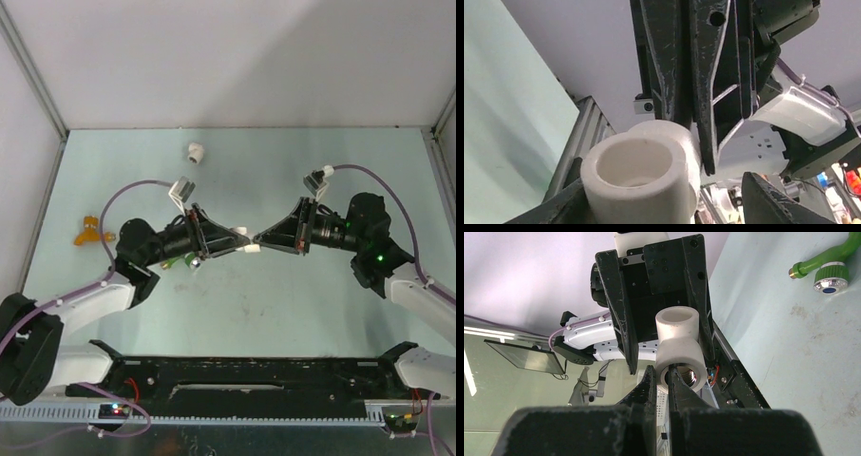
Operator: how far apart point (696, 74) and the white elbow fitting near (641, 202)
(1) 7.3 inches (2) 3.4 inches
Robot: (2) 3.4 inches
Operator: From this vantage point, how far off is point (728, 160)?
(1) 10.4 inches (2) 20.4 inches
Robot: (2) 20.4 inches
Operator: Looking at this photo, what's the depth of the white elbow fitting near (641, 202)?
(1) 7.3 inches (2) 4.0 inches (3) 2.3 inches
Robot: (2) 4.0 inches
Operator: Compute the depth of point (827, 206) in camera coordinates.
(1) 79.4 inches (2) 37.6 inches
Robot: (2) 37.6 inches
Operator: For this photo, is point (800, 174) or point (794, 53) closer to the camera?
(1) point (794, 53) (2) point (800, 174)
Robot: (2) point (800, 174)
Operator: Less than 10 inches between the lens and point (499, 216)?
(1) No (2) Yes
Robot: (1) No
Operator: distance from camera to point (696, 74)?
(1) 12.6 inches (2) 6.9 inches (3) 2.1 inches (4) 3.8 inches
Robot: (2) 6.9 inches
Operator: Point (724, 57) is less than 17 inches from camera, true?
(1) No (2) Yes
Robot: (2) Yes
